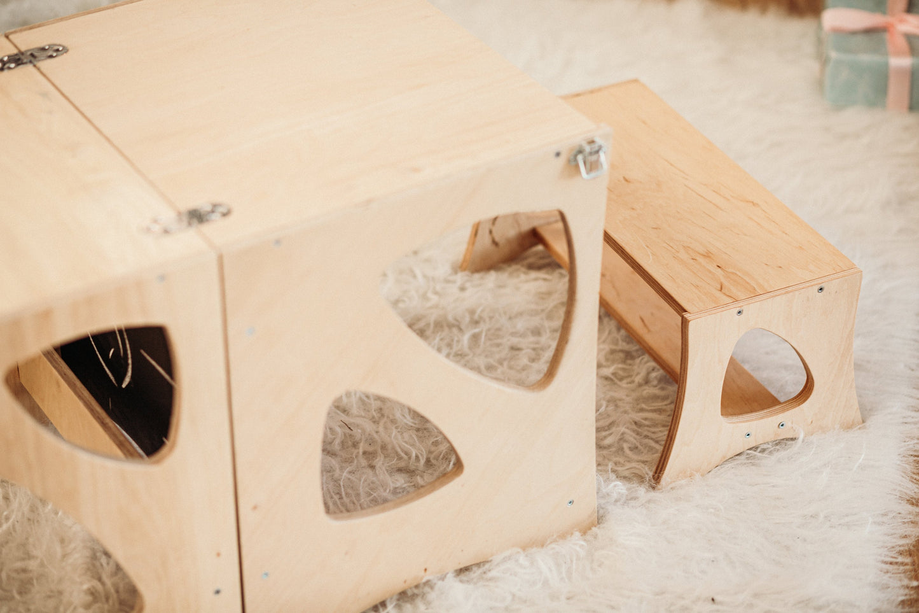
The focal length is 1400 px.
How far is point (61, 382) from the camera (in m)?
1.271
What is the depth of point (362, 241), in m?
1.043
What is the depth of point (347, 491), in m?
1.310
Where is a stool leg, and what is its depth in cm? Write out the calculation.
Location: (790, 418)
Edges: (654, 475), (860, 284)
Size in the image = sqrt((860 - 654)^2 + (475 - 284)^2) = 281 px
True size ≈ 26.0 cm
Depth = focal length * true size / size in the image = 1400 * 26.0 / 281 = 129.5 cm
